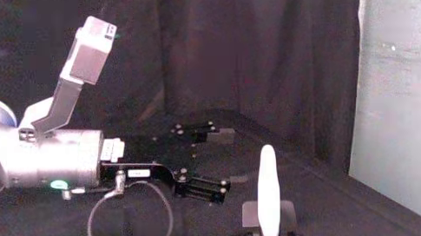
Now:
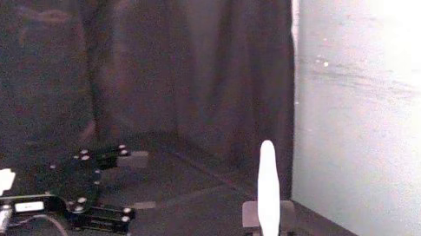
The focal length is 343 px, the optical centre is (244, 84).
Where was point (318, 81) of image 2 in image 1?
[383, 66]
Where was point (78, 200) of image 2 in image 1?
[181, 171]
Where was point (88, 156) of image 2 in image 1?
[182, 131]
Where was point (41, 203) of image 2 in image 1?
[148, 171]
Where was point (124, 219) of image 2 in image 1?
[222, 190]
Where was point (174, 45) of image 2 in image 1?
[240, 25]
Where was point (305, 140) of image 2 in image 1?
[365, 123]
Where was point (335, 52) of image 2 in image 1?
[404, 36]
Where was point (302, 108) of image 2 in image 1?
[364, 91]
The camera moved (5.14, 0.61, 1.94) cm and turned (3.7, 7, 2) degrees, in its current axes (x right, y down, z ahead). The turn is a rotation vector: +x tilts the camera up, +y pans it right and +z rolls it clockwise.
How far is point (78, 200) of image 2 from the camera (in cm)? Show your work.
Same point in image 1: (181, 171)
Lens distortion: small
Corrected for the turn = (181, 171) rotated by (-3.7, -7, -2) degrees = (138, 201)
Parallax in x = 138 - 78 = 60 px
Pixels from centre = 138 - 244 = -106 px
Depth = (focal length · move right - pixels from centre · move ahead) / parallax = (343 · 5.14 - (-106) · 1.94) / 60 = (1763.02 - (-205.64)) / 60 = 1968.66 / 60 = 32.8 cm
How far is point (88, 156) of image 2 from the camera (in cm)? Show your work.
Same point in image 1: (182, 131)
Lens distortion: small
Corrected for the turn = (182, 131) rotated by (-3.7, -7, -2) degrees = (139, 159)
Parallax in x = 139 - 88 = 51 px
Pixels from centre = 139 - 244 = -105 px
Depth = (focal length · move right - pixels from centre · move ahead) / parallax = (343 · 5.14 - (-105) · 1.94) / 51 = (1763.02 - (-203.7)) / 51 = 1966.72 / 51 = 38.6 cm
